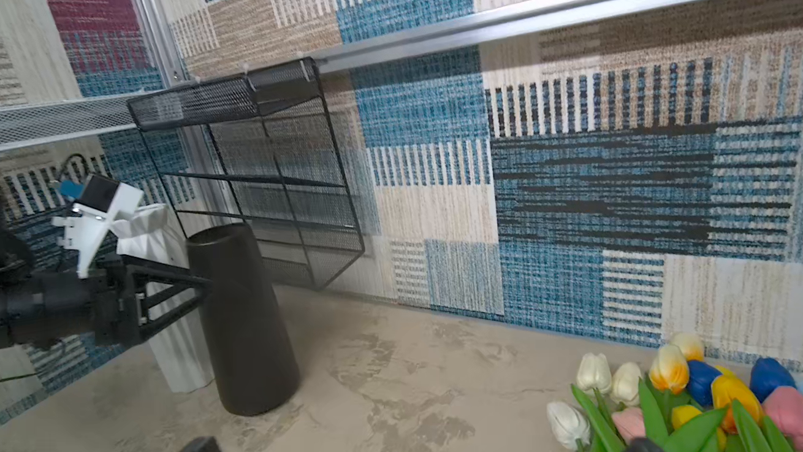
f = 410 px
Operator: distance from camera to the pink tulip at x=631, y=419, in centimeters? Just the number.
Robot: 37.5
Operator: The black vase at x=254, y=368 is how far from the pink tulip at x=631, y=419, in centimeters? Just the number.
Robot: 41.3
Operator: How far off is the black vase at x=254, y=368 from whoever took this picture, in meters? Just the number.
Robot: 0.503
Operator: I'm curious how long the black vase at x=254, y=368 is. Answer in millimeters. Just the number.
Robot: 222
